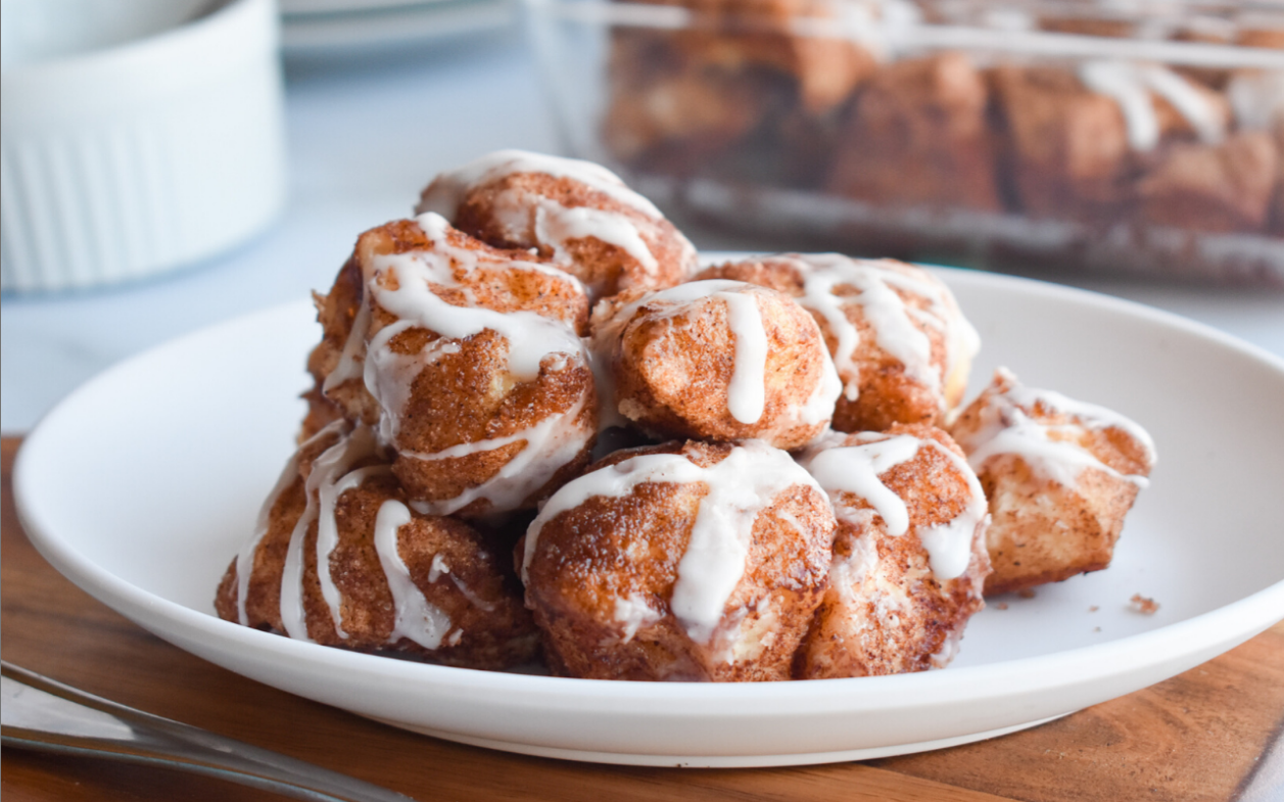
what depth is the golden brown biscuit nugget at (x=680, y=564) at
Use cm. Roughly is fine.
Approximately 28 centimetres.
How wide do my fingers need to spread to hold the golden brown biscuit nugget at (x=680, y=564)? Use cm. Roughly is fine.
Approximately 4 centimetres.
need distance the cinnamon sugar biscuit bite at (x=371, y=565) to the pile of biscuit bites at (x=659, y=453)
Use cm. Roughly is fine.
Approximately 5 centimetres.
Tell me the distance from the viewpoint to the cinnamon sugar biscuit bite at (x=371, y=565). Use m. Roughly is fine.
Approximately 0.30 metres.
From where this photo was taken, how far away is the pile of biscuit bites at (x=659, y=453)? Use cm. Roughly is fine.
Approximately 30 centimetres.
